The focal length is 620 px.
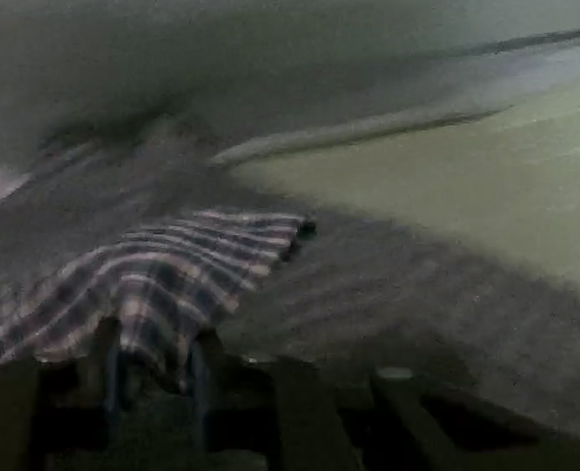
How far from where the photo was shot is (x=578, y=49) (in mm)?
411

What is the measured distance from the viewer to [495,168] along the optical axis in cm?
36.4

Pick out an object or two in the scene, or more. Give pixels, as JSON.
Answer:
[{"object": "shirt", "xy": [147, 272]}]

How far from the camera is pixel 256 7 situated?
0.377 m

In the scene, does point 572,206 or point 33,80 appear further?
point 33,80

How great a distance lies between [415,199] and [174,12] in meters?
0.189

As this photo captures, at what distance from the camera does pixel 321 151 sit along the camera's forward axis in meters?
0.417

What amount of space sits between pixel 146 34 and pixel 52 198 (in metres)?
0.126

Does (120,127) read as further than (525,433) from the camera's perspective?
Yes

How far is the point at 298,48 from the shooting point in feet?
1.319

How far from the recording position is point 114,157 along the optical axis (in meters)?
0.399

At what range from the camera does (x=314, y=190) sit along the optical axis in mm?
384

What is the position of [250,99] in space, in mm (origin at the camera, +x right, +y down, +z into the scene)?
(-27, -96, 433)

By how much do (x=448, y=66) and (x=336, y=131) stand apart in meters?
0.093

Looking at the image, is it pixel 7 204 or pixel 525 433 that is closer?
pixel 525 433

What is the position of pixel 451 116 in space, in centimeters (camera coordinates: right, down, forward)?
(11.4, -7.9, 42.0)

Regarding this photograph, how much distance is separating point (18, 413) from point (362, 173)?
32.8cm

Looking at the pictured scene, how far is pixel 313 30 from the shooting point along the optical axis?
1.288 feet
